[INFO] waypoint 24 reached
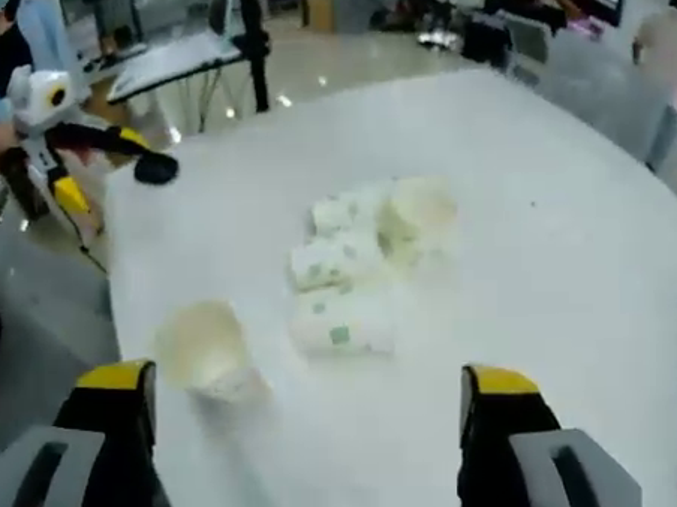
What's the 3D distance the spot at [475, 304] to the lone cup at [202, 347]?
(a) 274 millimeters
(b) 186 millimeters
a
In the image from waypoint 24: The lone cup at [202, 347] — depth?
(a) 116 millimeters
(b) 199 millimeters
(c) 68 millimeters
b
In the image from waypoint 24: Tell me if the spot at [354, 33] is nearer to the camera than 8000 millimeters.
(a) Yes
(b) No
a
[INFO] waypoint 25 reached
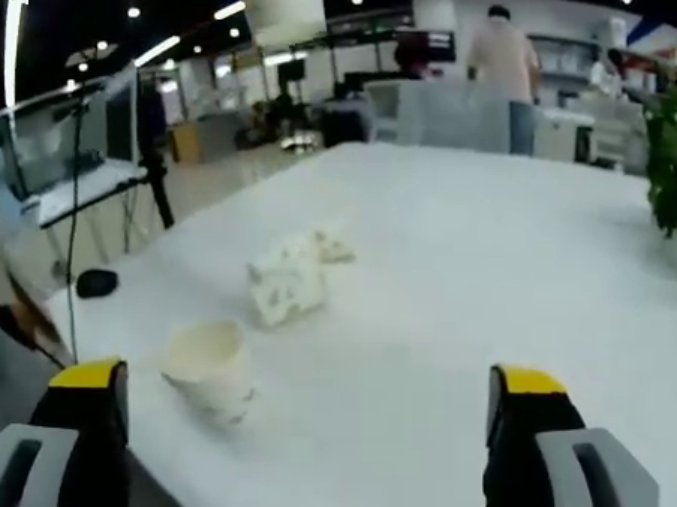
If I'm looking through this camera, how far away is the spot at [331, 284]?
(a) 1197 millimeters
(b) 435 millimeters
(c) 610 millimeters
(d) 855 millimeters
b
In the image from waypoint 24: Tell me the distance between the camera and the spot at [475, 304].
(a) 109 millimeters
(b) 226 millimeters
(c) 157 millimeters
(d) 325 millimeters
d
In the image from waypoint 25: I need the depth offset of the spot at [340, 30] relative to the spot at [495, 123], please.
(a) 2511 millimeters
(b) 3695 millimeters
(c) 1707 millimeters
b
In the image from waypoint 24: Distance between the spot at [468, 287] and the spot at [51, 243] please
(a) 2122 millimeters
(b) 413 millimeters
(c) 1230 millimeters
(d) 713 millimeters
a
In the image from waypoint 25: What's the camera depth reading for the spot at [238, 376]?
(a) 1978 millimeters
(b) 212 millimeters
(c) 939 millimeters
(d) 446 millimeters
b
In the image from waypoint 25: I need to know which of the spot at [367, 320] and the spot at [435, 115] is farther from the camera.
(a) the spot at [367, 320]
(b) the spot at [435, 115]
b
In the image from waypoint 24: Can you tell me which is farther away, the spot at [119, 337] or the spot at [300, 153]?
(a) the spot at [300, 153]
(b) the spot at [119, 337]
a
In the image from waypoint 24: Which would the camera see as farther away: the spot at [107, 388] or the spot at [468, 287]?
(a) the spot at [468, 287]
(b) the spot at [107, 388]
a
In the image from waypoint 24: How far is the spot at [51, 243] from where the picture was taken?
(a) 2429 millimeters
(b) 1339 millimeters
b
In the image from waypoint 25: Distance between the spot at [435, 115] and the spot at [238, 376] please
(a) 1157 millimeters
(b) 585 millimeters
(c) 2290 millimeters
a
